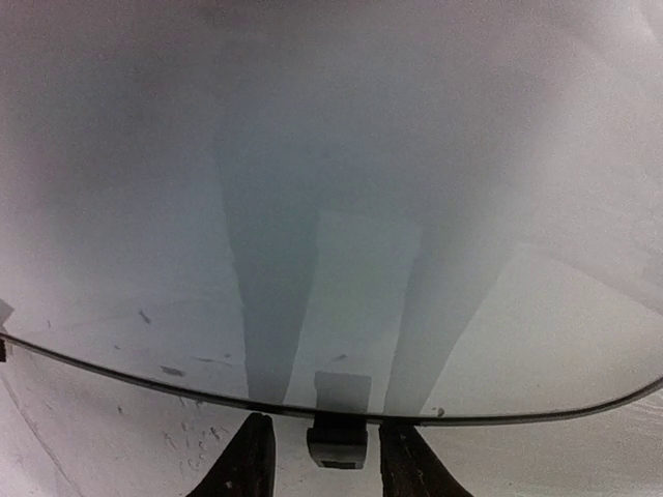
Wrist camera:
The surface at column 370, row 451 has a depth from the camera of 10cm.
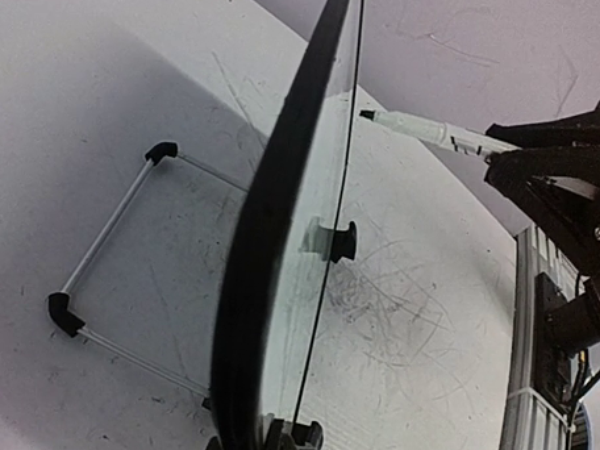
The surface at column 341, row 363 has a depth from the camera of 31cm.
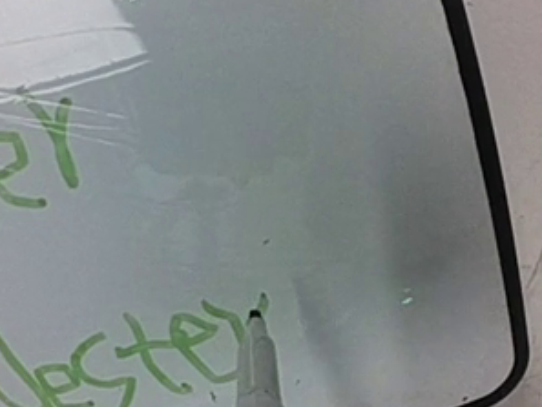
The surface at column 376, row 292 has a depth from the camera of 19cm.
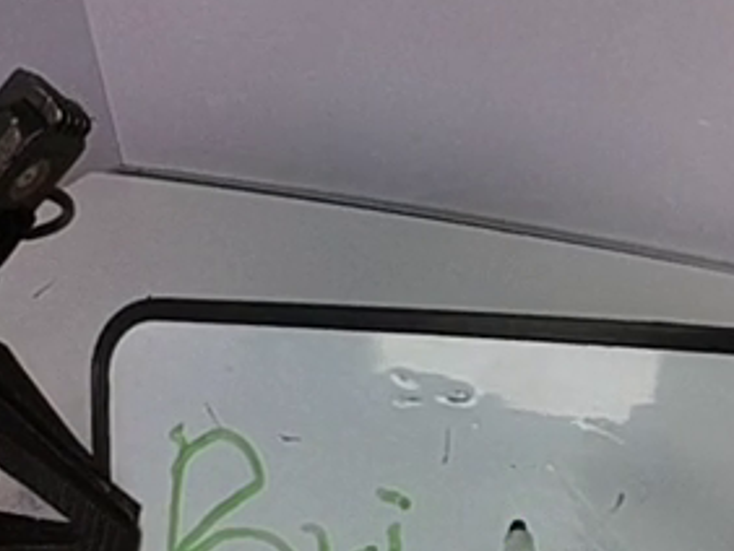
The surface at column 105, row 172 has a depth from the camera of 93cm.
